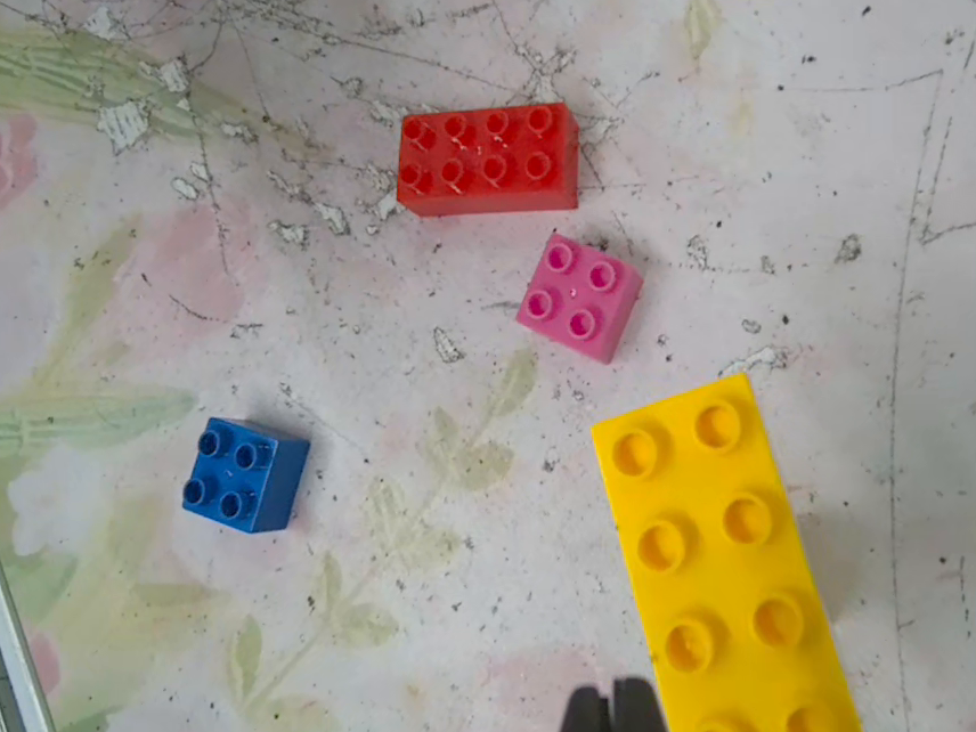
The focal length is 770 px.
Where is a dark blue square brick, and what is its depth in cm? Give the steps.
Pixel: (249, 465)
Opposite edges: (195, 463), (295, 491)
Apparent span = √((295 - 195)² + (491 - 463)²) = 104 px
True span ≈ 3.7 cm
Distance = focal length · true span / apparent span = 770 · 3.7 / 104 = 27.4 cm
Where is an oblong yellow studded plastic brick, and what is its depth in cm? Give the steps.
Pixel: (750, 680)
Opposite edges: (642, 621), (809, 569)
Apparent span = √((809 - 642)² + (621 - 569)²) = 175 px
True span ≈ 3.1 cm
Distance = focal length · true span / apparent span = 770 · 3.1 / 175 = 13.6 cm
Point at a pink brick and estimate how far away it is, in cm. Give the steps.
Pixel: (583, 290)
Opposite edges: (532, 276), (627, 318)
Apparent span = √((627 - 532)² + (318 - 276)²) = 104 px
True span ≈ 3.5 cm
Distance = focal length · true span / apparent span = 770 · 3.5 / 104 = 25.9 cm
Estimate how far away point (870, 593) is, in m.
0.235
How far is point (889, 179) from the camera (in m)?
0.258
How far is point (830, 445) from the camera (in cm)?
24.7
